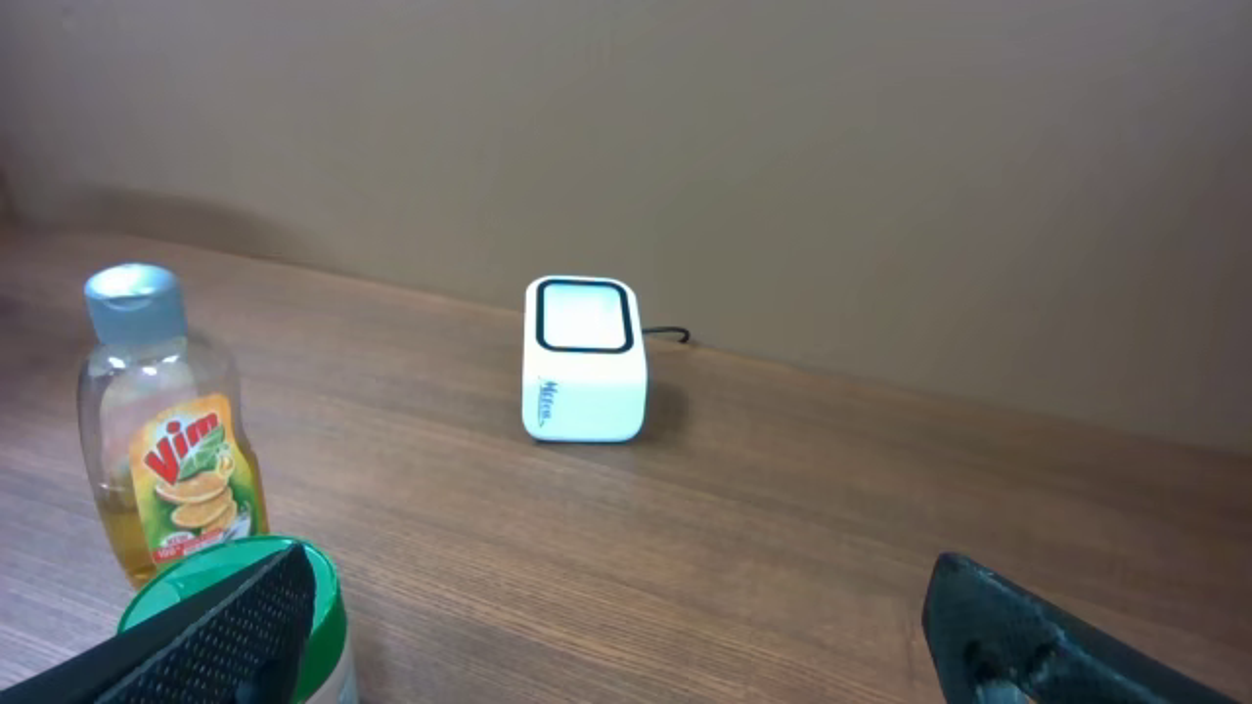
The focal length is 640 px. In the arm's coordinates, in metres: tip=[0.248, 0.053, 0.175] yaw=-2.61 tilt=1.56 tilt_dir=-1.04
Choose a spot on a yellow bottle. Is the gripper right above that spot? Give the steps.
Yellow bottle: pixel (167, 450)
Spot straight below the gripper: below the picture
Gap right in the picture: about -0.184 m
Gap up in the picture: about 0.151 m
Picture right, in the arm's axes = (cos(yaw), sin(yaw)) = (cos(-2.61), sin(-2.61)) = (-0.862, -0.507)
Picture up, in the arm's axes = (-sin(yaw), cos(yaw)) = (0.507, -0.862)
Move = gap right * picture right + gap up * picture up = -0.184 * (-0.862, -0.507) + 0.151 * (0.507, -0.862) = (0.235, -0.037) m
Target = tip + move = (0.248, 0.053) + (0.235, -0.037) = (0.483, 0.016) m
Distance to move = sqrt(0.235^2 + (-0.037)^2) = 0.238 m
Lined up (within 0.02 m)? 0.238 >= 0.02, so no
